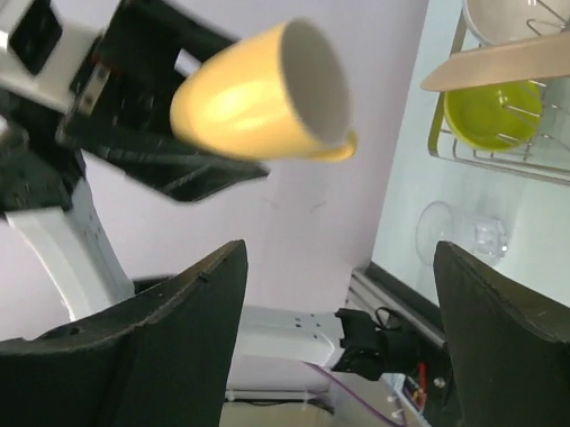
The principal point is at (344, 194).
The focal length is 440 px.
What move, in cm along the camera axes (x right, y down, z forward), would bring the gripper's fingertips exactly to the tan-yellow mug?
Answer: [-3.8, -6.5, 7.5]
